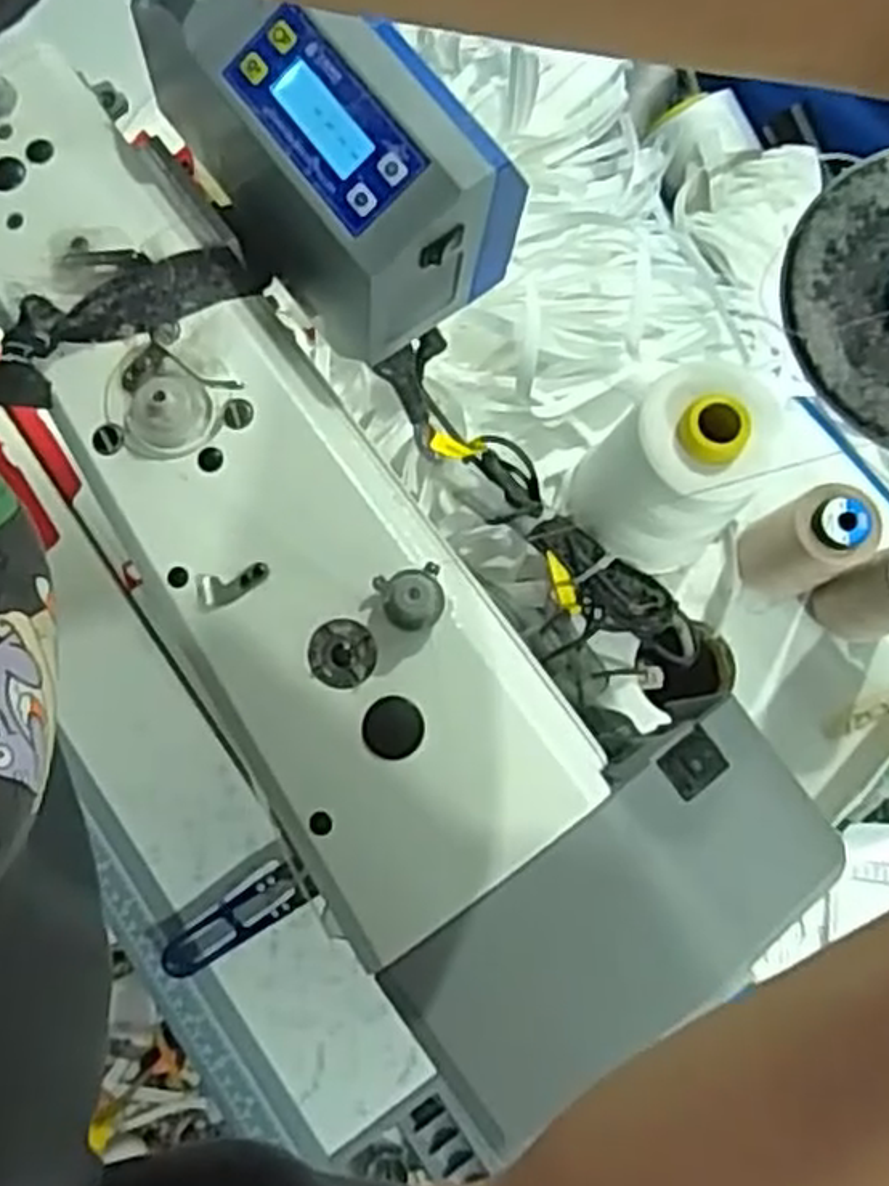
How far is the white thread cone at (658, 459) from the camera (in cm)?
58.2
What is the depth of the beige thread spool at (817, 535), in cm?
60.8
